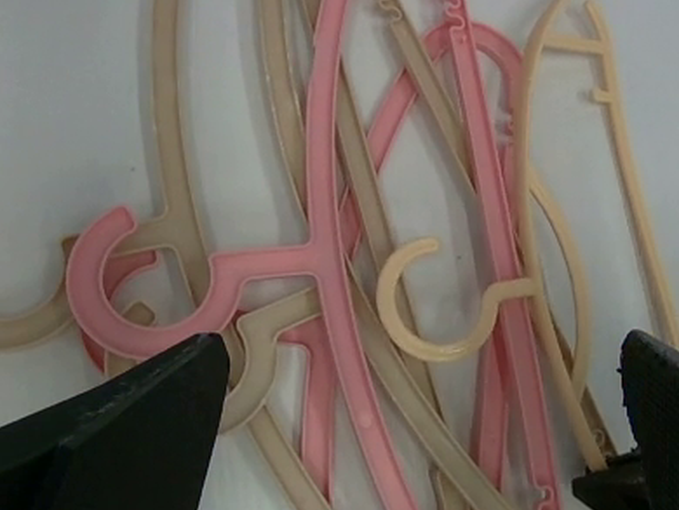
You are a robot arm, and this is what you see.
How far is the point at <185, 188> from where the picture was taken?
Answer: Approx. 36.2 cm
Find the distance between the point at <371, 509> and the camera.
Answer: Approx. 35.2 cm
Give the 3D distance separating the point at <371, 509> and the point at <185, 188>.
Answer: Approx. 19.2 cm
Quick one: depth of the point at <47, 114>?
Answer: Approx. 36.5 cm
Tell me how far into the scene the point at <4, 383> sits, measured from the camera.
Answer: Approx. 33.3 cm
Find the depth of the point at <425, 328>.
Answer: Approx. 38.0 cm
